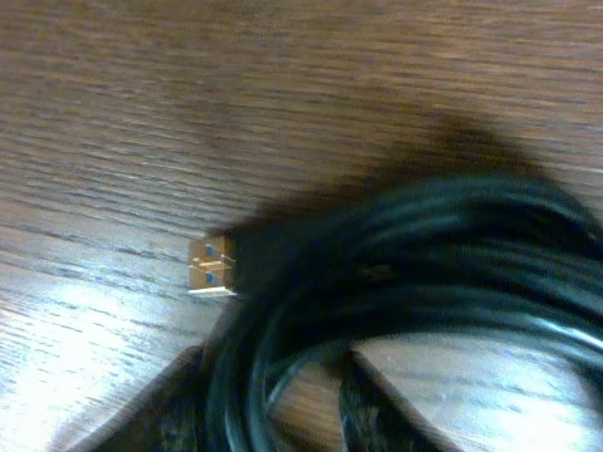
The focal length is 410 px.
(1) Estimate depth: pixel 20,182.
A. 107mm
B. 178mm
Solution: A.
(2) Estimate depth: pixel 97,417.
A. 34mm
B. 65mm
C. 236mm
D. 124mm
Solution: D.
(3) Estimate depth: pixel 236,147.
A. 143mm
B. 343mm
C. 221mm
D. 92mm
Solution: D.
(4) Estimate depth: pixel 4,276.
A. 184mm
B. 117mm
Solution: B.
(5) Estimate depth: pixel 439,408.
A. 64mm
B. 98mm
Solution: B.
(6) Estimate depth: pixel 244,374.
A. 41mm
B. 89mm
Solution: B.
